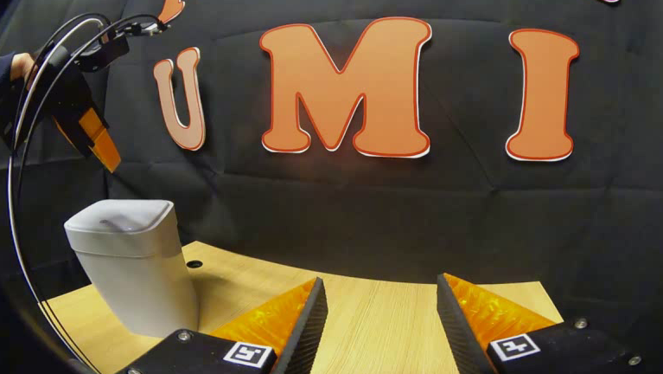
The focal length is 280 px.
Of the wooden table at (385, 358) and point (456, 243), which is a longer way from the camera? Point (456, 243) sits farther back.
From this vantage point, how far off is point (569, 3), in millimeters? Approximately 266 mm.
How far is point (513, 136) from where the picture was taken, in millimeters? It's 393 mm away.
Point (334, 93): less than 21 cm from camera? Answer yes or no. no
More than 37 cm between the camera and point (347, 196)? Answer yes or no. yes
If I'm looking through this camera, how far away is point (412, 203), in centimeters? It's roughly 50 cm from the lens.
